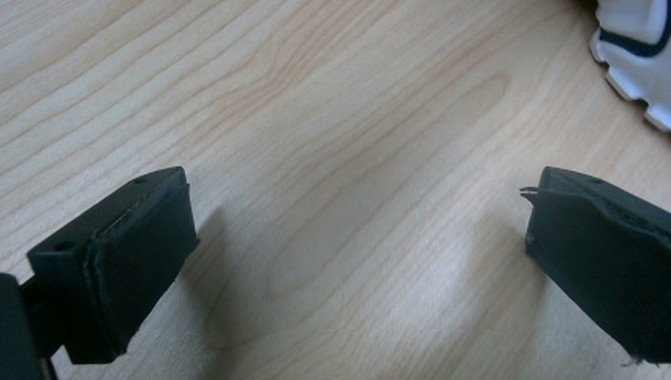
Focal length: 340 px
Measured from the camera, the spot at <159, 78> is 11cm away.
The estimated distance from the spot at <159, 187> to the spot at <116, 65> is 7cm.
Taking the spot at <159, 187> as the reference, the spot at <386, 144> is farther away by 3cm.
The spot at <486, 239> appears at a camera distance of 10cm.
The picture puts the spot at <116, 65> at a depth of 12cm.
